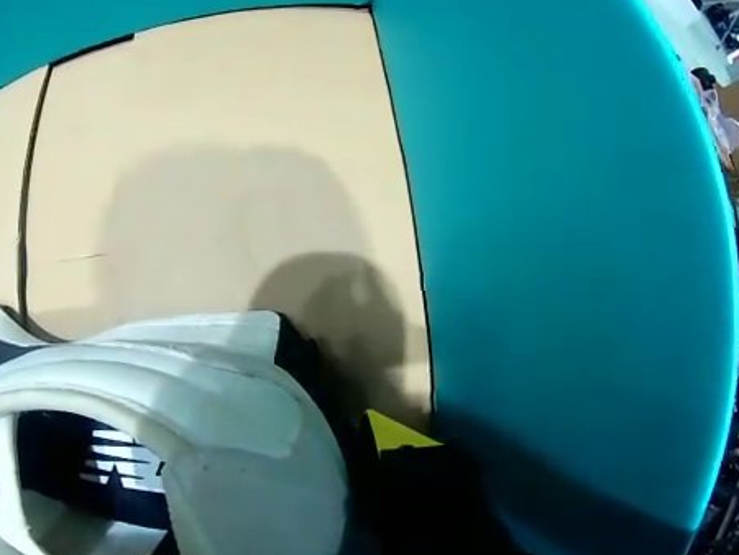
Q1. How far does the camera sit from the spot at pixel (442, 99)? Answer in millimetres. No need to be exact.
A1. 117 millimeters.

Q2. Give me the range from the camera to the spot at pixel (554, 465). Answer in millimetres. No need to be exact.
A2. 74 millimeters.

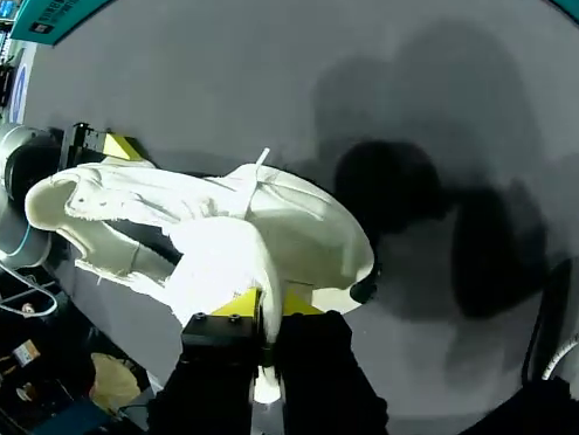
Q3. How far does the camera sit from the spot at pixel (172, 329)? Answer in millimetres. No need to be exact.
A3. 263 millimeters.

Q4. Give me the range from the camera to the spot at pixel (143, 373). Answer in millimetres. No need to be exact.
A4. 1382 millimeters.

